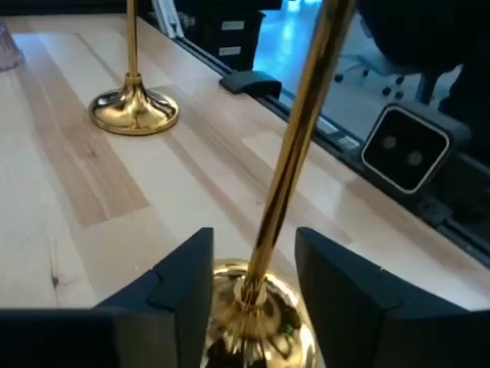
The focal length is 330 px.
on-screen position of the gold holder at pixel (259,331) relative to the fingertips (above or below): below
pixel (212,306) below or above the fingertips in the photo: below
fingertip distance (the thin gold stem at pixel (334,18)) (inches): 3
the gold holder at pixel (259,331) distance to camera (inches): 5
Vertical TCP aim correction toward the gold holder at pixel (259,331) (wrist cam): down
